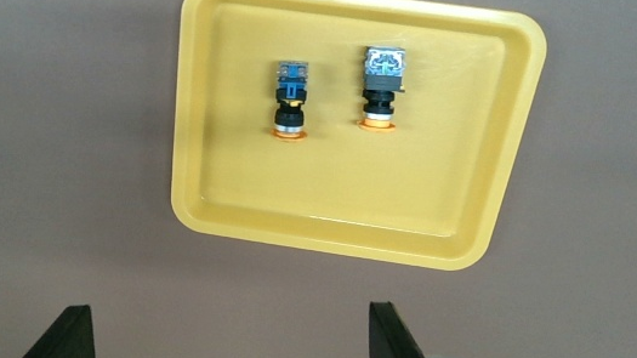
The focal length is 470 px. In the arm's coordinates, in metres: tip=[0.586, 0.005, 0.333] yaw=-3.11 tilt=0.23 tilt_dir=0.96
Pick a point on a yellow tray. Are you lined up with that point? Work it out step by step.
Yellow tray: pixel (223, 200)
Spot straight below the gripper: (290, 111)
Error right in the image ≈ -0.076 m
Error up in the image ≈ -0.110 m
Image right, in the arm's axes = (cos(yaw), sin(yaw)) = (cos(-3.11), sin(-3.11)) = (-1.000, -0.032)
Image up, in the arm's axes = (-sin(yaw), cos(yaw)) = (0.032, -1.000)
Move = error right · image right + error up · image up = -0.076 · (-1.000, -0.032) + (-0.110) · (0.032, -1.000) = (0.072, 0.112) m
Goal = tip + move = (0.586, 0.005) + (0.072, 0.112) = (0.658, 0.117) m
Length of the move = √(0.072² + 0.112²) = 0.133 m
Lined up (within 0.02 m)? 0.133 ≥ 0.02, so no
